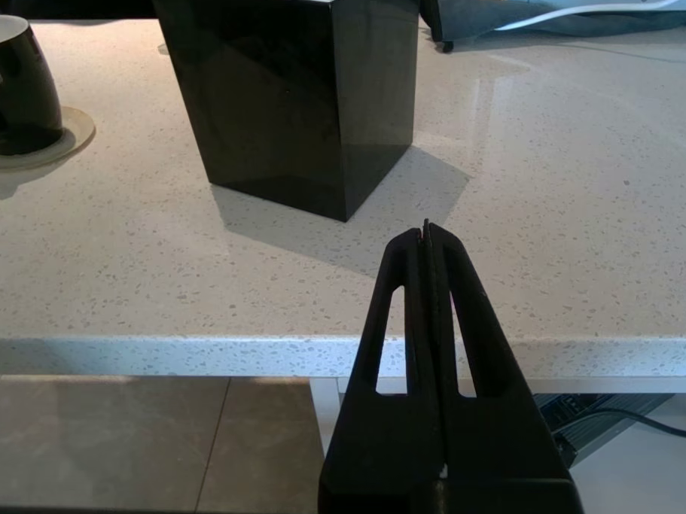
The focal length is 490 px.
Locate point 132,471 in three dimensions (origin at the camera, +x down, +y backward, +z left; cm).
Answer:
(49.0, -115.2, 47.8)

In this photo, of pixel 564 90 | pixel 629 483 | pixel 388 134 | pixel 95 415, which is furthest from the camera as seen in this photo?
pixel 95 415

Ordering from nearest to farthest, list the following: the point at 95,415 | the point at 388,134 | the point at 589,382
the point at 589,382 → the point at 388,134 → the point at 95,415

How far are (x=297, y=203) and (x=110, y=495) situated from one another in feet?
3.469

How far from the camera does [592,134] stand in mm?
428

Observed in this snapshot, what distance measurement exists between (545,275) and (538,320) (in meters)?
0.039

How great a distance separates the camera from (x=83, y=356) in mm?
302

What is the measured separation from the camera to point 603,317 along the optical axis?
0.905 ft

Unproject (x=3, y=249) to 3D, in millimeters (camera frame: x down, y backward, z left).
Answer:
(-5, -358, 233)

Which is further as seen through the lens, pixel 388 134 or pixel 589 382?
pixel 388 134

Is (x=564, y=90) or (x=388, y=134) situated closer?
(x=388, y=134)

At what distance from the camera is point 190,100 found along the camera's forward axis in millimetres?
348

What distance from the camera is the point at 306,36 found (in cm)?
26.9

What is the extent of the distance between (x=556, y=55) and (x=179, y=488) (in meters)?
1.120

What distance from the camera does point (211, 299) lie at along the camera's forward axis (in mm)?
308

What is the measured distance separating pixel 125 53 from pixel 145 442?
0.921 meters

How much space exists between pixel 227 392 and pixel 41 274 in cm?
101.1

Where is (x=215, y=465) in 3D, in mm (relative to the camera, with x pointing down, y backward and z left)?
(477, -1139, 288)

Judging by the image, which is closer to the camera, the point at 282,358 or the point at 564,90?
the point at 282,358

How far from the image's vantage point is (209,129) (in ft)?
1.177

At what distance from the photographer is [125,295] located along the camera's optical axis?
1.038ft

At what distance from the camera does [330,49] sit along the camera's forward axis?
267mm

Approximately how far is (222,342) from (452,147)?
0.839 ft
